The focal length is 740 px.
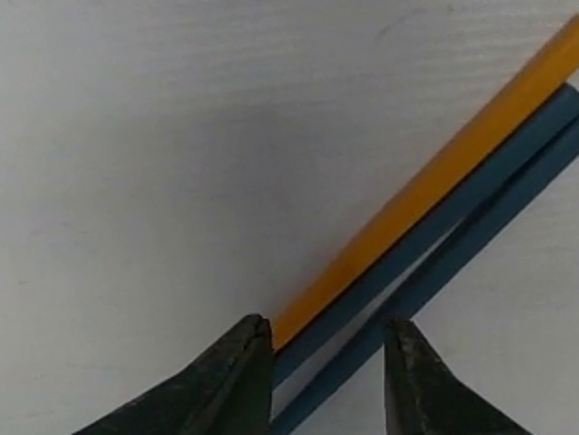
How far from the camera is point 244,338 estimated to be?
0.417 feet

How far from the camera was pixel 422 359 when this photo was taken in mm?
114

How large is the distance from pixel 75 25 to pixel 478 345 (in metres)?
0.120

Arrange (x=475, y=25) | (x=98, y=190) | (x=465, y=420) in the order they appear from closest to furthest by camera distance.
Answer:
1. (x=465, y=420)
2. (x=475, y=25)
3. (x=98, y=190)

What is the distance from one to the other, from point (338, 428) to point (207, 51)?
106 millimetres

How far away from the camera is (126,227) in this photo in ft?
0.571

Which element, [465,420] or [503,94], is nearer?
[465,420]

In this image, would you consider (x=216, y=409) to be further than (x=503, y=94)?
No

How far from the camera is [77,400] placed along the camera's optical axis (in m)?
0.198

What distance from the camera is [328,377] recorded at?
0.621 feet

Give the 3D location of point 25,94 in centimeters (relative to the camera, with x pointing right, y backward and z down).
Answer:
(-5.5, -16.1, -2.6)

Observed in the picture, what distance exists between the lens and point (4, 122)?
164 mm

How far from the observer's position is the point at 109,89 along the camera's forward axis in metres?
0.159

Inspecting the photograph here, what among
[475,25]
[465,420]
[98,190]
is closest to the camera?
[465,420]

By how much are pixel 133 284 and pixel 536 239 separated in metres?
0.097

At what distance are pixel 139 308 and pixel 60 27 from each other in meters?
0.068

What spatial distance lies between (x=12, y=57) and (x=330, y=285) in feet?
0.280

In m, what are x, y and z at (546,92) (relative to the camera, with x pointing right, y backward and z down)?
(0.054, -0.151, -0.026)

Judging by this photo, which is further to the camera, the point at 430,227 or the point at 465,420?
the point at 430,227

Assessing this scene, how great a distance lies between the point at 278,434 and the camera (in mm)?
198

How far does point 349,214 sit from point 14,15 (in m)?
0.081

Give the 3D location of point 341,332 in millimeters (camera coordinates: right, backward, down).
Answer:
(13, -184, 29)

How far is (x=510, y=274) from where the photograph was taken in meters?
0.174
